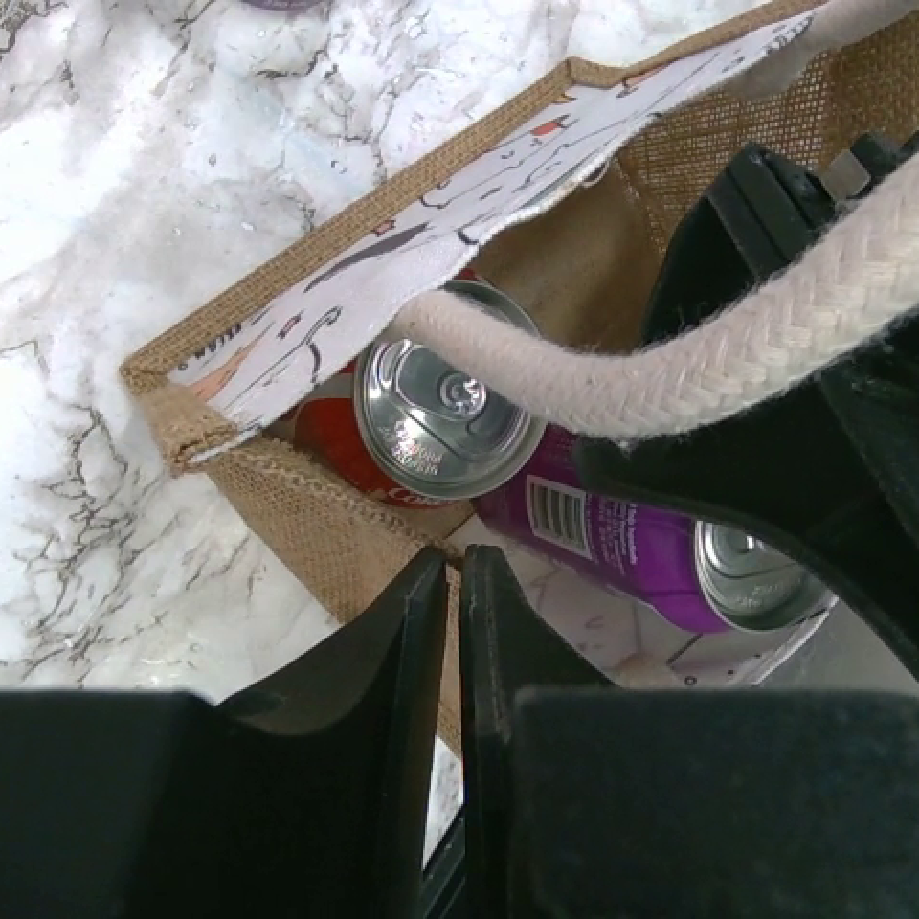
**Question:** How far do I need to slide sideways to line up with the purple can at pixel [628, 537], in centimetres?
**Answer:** Right 4.1 cm

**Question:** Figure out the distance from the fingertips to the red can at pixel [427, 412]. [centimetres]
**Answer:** 4.4 cm

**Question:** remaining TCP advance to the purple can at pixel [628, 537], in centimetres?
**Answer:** 2.2 cm

